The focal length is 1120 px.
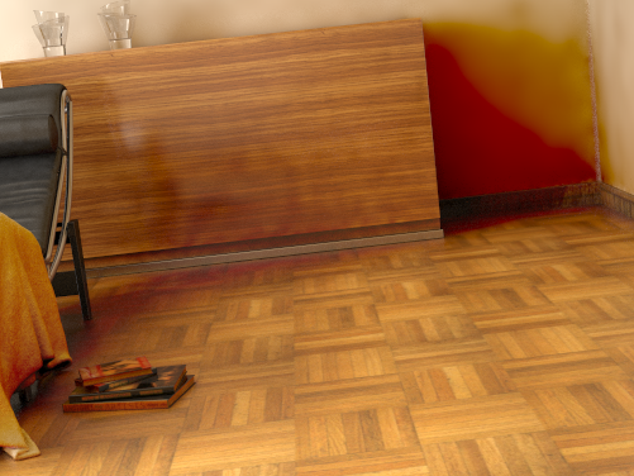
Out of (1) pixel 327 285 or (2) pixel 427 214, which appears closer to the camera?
(1) pixel 327 285

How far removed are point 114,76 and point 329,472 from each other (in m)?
2.62

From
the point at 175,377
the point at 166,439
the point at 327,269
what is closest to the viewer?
the point at 166,439

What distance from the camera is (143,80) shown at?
4.44 meters

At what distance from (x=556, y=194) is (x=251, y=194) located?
142 cm

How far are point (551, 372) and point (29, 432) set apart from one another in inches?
49.3

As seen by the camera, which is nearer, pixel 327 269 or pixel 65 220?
pixel 65 220

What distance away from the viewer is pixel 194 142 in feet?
14.7

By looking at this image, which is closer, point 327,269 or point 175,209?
point 327,269

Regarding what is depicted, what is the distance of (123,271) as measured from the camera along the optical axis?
4.58 metres

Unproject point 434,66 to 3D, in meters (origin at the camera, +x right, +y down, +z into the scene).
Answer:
(0.52, -0.75, 4.90)

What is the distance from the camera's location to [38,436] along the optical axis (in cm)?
265

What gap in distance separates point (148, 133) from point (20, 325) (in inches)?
68.2

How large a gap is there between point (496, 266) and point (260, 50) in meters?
1.31

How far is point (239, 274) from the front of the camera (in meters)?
4.32

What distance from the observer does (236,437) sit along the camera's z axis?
2.47 meters

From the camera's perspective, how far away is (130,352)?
3.32m

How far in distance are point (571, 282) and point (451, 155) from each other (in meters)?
1.52

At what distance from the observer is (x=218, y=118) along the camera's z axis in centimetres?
447

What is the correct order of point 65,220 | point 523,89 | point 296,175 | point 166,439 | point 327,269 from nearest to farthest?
point 166,439 < point 65,220 < point 327,269 < point 296,175 < point 523,89

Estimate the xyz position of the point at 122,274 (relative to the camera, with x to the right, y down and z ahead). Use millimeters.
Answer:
(-792, 147, 4582)

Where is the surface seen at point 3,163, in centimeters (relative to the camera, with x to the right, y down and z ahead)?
(-105, -25, 378)

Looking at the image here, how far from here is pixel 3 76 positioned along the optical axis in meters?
4.43
